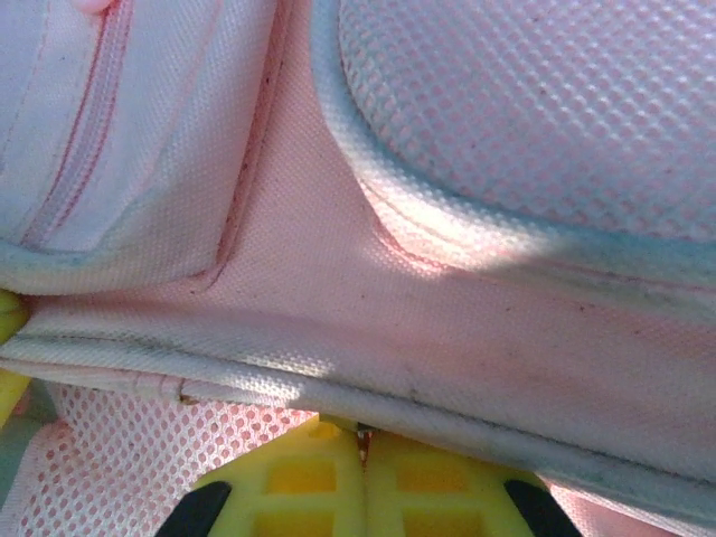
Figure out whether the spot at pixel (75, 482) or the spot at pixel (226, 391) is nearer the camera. The spot at pixel (226, 391).
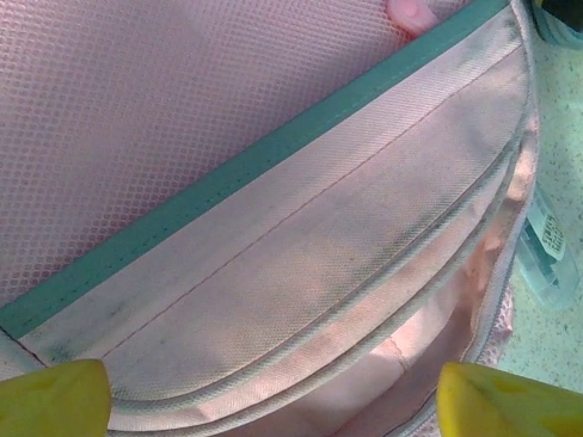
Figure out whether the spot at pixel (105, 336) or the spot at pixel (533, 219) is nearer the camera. The spot at pixel (105, 336).
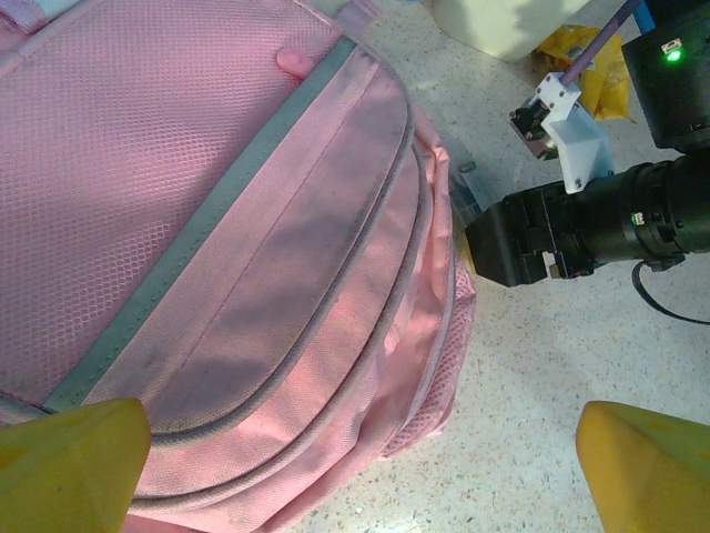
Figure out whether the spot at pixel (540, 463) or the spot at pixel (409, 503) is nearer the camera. The spot at pixel (409, 503).
